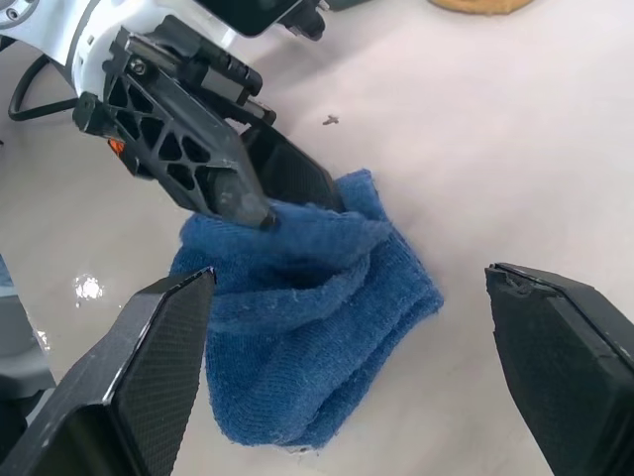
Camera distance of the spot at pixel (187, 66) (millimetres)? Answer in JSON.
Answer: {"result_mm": 144}
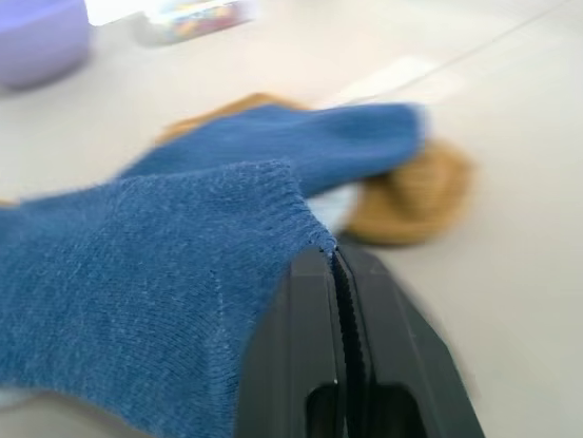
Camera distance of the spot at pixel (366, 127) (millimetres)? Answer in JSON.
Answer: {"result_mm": 179}
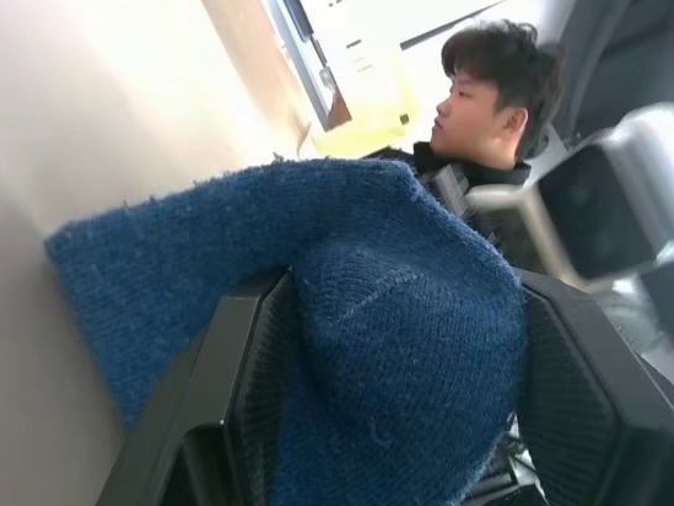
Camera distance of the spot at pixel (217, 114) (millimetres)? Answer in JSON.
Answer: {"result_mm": 206}
